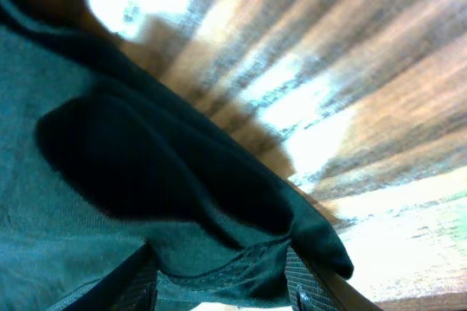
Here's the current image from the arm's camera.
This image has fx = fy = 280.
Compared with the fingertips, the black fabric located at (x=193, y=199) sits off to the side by 10 mm to the left.
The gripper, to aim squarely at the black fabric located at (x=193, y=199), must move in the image up.
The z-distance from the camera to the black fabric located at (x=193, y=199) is 80 mm.
